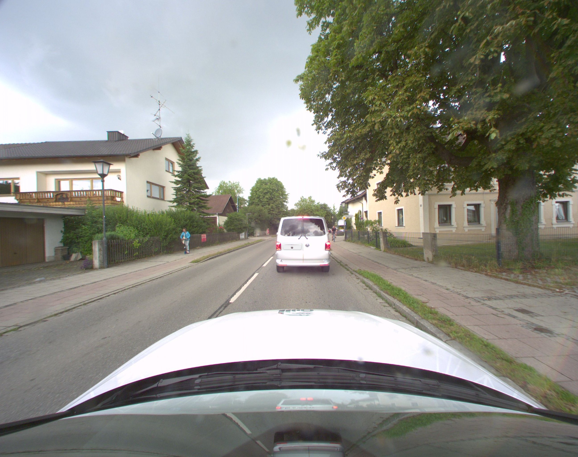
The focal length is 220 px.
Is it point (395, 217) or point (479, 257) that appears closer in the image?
point (479, 257)

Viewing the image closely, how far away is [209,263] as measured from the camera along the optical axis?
10.0 metres

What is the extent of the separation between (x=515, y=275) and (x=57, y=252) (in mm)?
19536

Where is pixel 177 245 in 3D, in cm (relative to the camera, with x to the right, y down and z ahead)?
(-743, 113, 1388)

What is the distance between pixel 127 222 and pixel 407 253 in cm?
1499

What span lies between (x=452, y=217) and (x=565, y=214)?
7967 mm

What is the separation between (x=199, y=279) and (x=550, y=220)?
21.8 meters

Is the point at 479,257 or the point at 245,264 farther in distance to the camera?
the point at 245,264

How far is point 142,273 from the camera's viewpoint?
7.86 meters

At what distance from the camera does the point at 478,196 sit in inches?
566

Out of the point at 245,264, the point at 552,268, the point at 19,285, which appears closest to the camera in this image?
the point at 552,268

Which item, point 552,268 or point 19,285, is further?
point 19,285

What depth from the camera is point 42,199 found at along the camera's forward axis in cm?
1464

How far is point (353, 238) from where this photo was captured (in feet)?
71.9

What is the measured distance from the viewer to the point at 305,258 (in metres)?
6.92

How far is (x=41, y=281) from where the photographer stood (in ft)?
21.3

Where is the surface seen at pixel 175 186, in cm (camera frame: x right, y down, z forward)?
(-1195, -404, 2191)

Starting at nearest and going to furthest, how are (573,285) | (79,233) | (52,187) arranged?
(573,285) < (79,233) < (52,187)

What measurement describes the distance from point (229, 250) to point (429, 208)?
13638 millimetres

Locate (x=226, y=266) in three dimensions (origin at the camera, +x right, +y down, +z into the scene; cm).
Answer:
(-282, 163, 920)

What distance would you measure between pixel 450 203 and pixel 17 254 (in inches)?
952

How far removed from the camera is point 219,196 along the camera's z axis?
153ft

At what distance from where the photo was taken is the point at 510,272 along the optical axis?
5.53 metres
